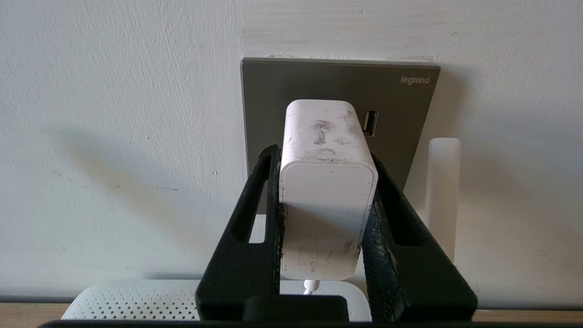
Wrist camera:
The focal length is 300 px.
The white adapter at pixel [329, 176]: how wide?
[a] 15 mm [b] 63 mm [c] 31 mm
-> [c]
what is distance between the white adapter at pixel [329, 176] and the dark grey wall socket at pixel [387, 89]
[a] 130 mm [b] 68 mm
-> [b]
Guess the length of the white adapter at pixel [329, 176].
[a] 126 mm [b] 74 mm
-> [b]
